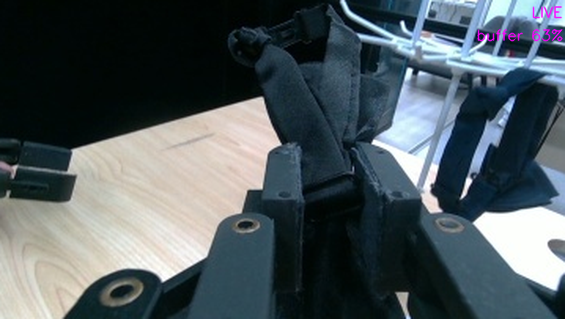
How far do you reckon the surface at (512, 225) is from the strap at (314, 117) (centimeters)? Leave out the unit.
40.5

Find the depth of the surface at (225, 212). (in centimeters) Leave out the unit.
37.5

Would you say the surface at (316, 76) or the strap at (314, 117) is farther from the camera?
surface at (316, 76)

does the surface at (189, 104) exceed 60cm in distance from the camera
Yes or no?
Yes.

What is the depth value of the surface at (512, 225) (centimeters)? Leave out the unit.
40.1

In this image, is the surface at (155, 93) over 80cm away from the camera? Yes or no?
Yes.

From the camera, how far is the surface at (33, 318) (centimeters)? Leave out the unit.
25.5

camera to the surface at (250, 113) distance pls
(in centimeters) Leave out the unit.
62.1

